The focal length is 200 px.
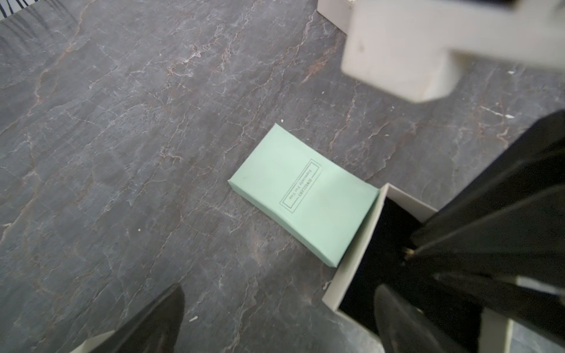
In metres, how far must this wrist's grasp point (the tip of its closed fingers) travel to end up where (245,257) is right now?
0.049

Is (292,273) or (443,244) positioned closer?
(443,244)

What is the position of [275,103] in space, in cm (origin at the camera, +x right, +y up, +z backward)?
(-0.4, 6.3, -18.1)

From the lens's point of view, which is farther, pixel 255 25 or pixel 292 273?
pixel 255 25

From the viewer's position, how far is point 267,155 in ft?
0.428

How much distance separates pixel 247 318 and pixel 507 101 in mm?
264

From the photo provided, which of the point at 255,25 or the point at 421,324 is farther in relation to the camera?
the point at 255,25

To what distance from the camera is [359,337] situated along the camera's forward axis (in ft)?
0.390

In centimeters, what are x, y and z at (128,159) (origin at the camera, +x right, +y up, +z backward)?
(-13.0, 1.5, -16.8)

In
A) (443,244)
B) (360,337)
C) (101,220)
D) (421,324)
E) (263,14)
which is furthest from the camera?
(263,14)

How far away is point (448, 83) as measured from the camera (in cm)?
4.7

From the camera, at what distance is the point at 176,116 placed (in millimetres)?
181

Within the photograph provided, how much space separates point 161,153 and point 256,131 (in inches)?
3.23

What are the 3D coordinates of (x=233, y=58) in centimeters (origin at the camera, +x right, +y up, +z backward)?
(-4.8, 11.5, -20.3)

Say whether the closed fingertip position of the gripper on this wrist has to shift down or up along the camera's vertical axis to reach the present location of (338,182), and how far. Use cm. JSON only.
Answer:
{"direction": "up", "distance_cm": 4.8}

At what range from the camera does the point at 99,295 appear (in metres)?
0.134

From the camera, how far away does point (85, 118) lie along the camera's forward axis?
0.185 m

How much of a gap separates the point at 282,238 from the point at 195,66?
182mm

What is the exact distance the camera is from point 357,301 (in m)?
0.118

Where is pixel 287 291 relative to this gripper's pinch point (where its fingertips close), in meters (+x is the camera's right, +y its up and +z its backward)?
(0.004, -0.019, -0.034)

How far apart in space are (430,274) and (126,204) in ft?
0.684

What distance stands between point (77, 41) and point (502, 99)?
43.2cm

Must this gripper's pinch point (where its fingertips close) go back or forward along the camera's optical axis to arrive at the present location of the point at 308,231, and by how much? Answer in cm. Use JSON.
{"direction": "forward", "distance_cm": 1.8}

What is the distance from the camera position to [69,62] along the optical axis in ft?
0.695

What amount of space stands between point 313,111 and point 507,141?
0.156m

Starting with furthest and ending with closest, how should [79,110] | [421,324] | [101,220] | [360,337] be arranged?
[79,110] → [101,220] → [360,337] → [421,324]

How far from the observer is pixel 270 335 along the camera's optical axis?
121mm
